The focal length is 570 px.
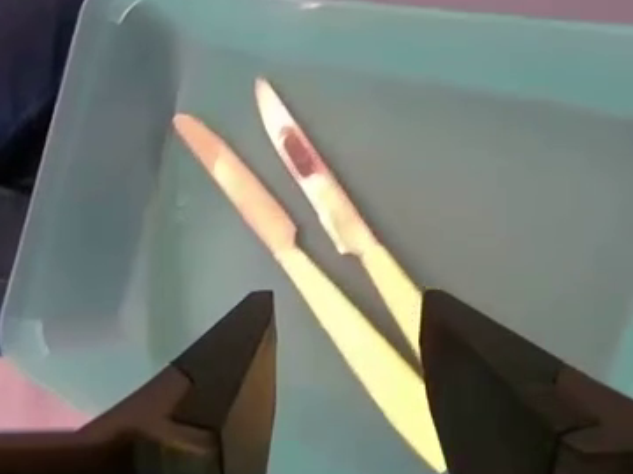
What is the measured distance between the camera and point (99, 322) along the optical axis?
292mm

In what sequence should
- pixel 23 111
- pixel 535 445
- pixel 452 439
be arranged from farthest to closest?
pixel 23 111, pixel 452 439, pixel 535 445

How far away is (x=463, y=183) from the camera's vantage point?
230mm

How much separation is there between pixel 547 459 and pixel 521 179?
0.171 m

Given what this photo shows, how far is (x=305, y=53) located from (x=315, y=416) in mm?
169

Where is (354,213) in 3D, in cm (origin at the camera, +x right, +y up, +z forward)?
(1.6, 1.1, 25.2)

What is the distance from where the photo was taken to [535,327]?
21.4cm

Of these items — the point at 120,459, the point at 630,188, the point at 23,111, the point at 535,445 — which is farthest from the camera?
the point at 23,111

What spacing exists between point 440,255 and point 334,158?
0.066 m

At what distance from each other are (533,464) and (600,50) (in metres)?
0.184

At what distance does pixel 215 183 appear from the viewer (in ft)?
0.957

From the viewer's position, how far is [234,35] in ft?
0.911

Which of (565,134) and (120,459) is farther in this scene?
(565,134)

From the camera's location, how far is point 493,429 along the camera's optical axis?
0.076 metres

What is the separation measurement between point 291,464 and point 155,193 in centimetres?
15.4

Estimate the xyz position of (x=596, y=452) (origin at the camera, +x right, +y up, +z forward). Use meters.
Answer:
(0.026, -0.020, 0.054)

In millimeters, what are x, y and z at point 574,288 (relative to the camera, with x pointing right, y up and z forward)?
(93, -19, 208)

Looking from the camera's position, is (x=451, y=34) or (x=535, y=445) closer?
(x=535, y=445)

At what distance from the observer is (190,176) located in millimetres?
299

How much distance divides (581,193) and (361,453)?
0.138 meters

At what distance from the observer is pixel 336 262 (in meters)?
0.256

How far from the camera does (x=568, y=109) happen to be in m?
0.211
